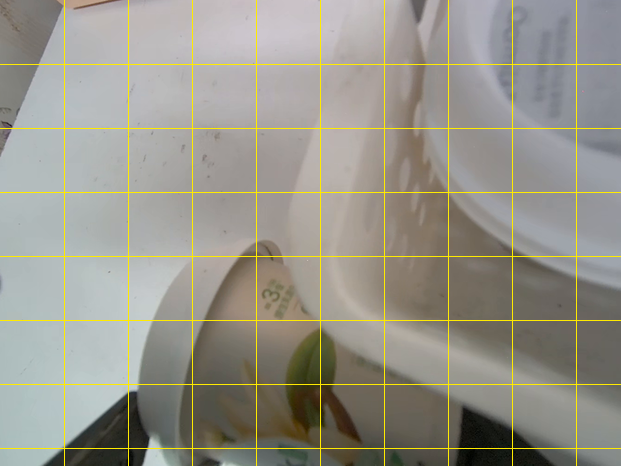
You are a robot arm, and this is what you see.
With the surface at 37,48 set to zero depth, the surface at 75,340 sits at -6.0 inches.
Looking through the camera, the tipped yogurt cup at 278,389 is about 2.9 inches away.
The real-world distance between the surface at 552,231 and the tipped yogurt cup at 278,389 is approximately 2.4 inches.
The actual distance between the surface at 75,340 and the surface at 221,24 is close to 8.7 inches.
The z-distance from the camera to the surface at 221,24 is 8.3 inches.
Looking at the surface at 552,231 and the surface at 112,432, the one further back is the surface at 112,432.
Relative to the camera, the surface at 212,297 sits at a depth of 3.1 inches.
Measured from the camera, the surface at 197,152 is 7.5 inches away.
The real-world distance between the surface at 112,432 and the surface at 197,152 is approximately 5.9 inches.
